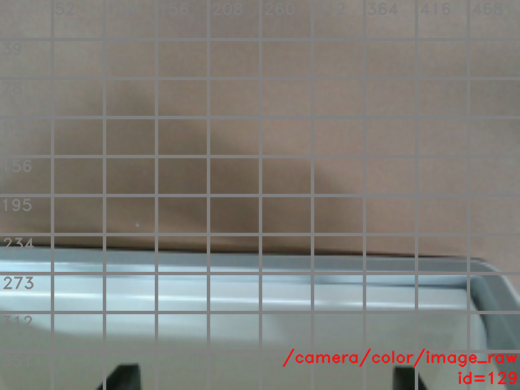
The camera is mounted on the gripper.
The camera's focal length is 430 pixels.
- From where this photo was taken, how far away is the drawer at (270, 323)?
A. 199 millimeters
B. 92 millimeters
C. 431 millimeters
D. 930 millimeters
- A
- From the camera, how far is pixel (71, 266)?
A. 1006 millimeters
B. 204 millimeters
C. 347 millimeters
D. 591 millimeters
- B
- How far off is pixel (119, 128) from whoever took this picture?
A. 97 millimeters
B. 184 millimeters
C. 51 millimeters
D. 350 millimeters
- B
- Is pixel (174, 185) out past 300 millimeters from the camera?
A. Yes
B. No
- B
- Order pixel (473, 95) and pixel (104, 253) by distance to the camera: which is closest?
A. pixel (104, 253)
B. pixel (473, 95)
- B
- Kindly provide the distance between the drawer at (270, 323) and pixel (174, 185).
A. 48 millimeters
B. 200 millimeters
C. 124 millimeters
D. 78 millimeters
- D
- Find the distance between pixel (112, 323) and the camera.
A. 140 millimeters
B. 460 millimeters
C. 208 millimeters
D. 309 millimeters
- C
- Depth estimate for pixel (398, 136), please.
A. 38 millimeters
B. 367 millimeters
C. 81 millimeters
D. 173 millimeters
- D
